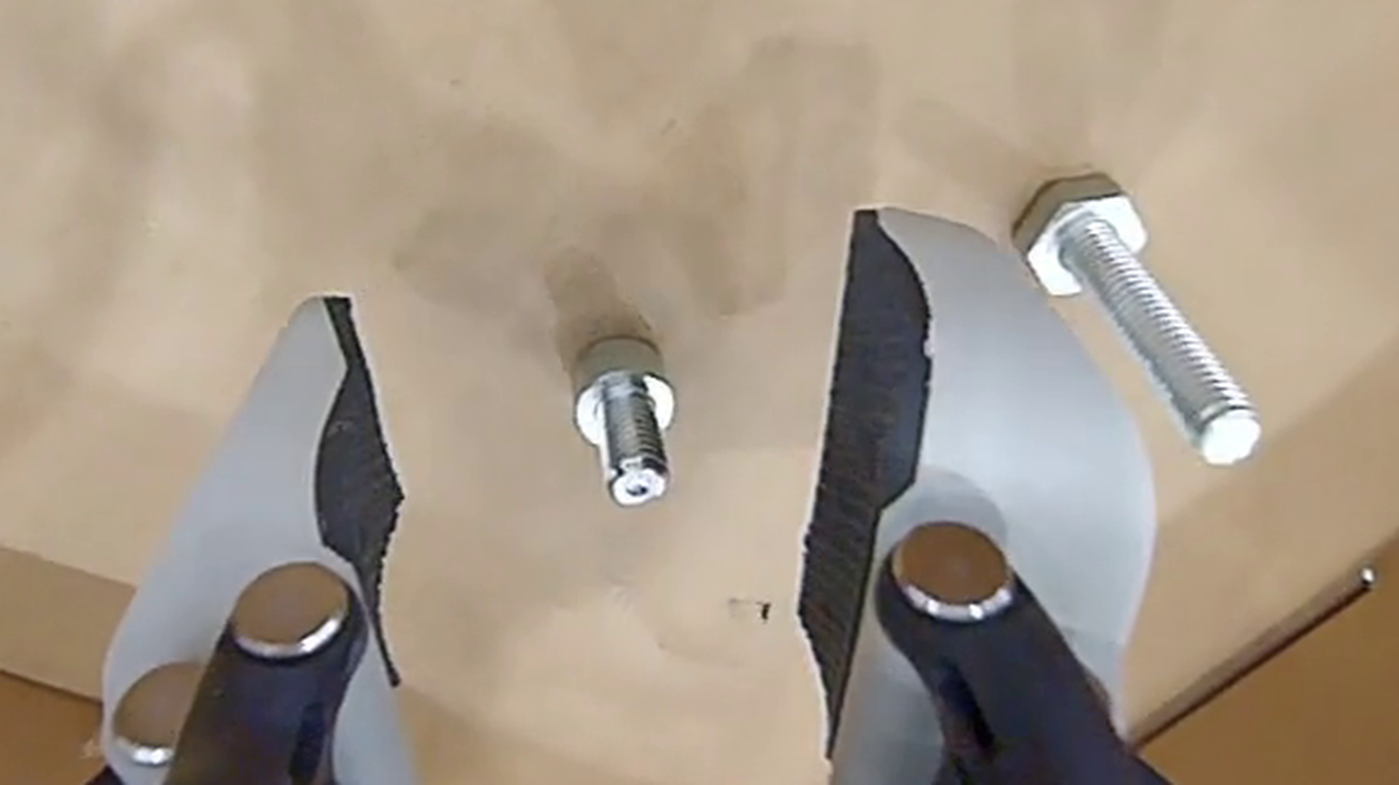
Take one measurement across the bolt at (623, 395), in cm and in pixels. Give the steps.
Actual size ~ 2.1 cm
Edge pixels: (623, 332), (623, 505)
Size in the image = 505 - 332 = 173 px
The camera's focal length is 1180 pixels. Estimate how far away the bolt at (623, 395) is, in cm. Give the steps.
Depth = focal length * actual size / size in the image = 1180 * 2.1 / 173 = 14.3 cm
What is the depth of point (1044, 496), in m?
0.093
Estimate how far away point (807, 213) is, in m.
0.141
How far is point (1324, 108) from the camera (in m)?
0.140
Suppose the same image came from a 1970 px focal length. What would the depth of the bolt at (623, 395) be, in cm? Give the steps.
Depth = focal length * actual size / size in the image = 1970 * 2.1 / 173 = 23.9 cm
